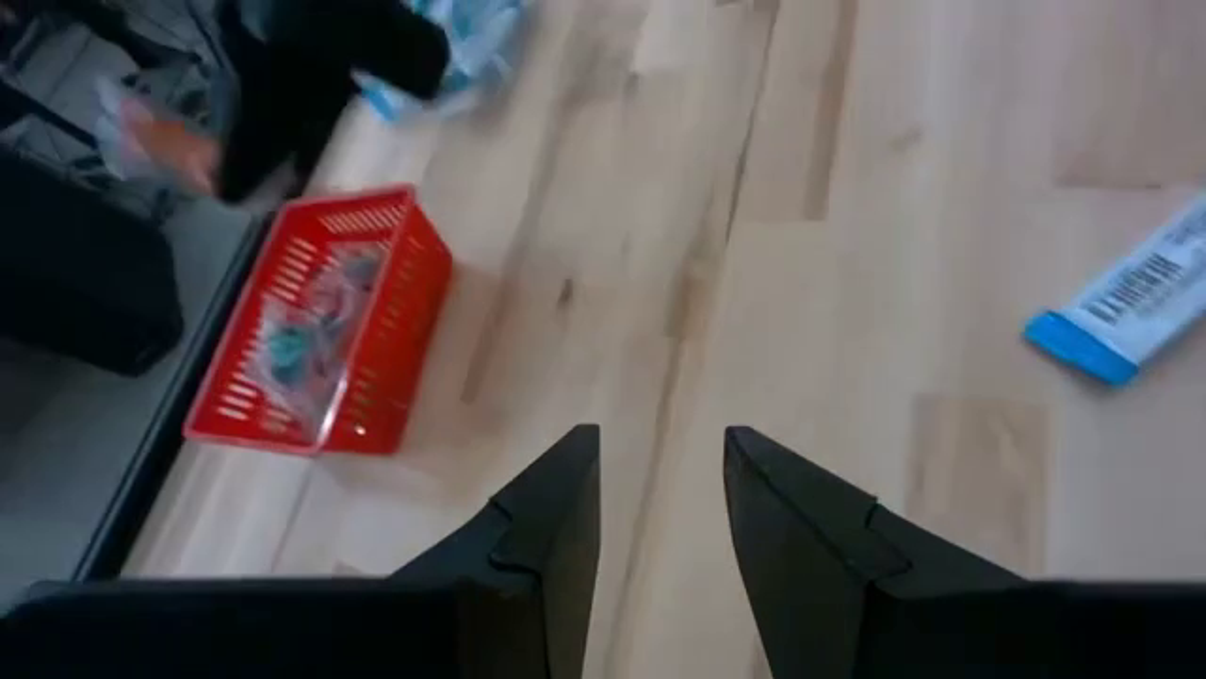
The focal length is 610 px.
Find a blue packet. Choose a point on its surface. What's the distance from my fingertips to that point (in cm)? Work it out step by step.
Where the fingertips would meet: at (665, 451), depth ≈ 11.0 cm
Blue packet: at (1135, 298), depth ≈ 20.5 cm
Ahead = object depth - fingertip depth = 20.5 - 11.0 = 9.5 cm
Right of the fingertips ≈ 16.9 cm
Down from the fingertips ≈ -3.5 cm
Distance = √(ahead² + right² + down²) = √(9.5² + 16.9² + (-3.5)²) = 19.7 cm
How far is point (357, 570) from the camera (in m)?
0.313
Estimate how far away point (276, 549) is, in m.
0.342
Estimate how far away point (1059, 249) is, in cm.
23.1
